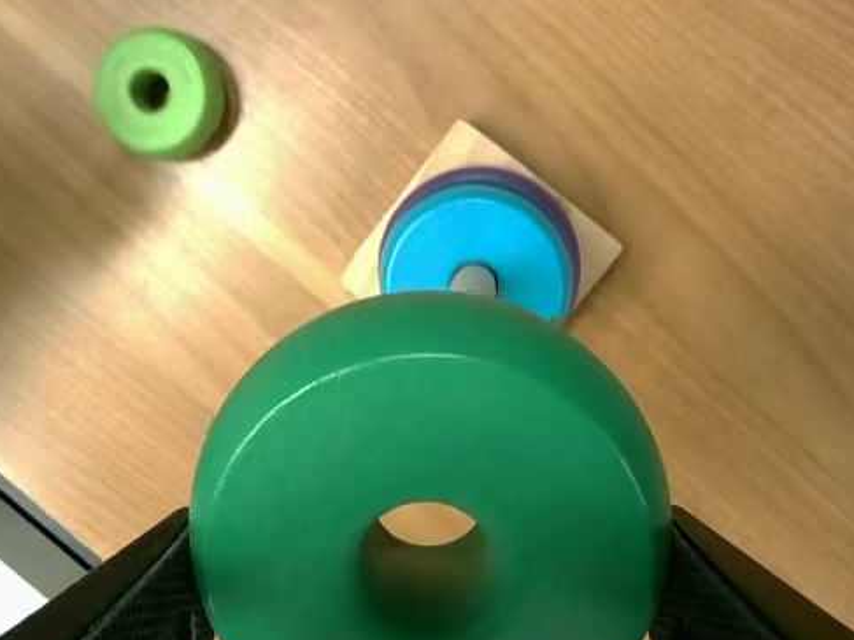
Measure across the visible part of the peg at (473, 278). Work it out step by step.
True size ≈ 1.4 cm
Edges: (453, 275), (496, 282)
Size in the image = sqrt((496 - 453)^2 + (282 - 275)^2) = 44 px
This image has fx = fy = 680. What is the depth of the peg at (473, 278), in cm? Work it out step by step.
Distance from the camera = focal length * true size / size in the image = 680 * 1.4 / 44 = 21.6 cm
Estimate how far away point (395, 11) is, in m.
0.282
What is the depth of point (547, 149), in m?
0.286
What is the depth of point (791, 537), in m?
0.305
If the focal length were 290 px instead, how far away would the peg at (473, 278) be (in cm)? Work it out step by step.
Distance from the camera = focal length * true size / size in the image = 290 * 1.4 / 44 = 9.2 cm
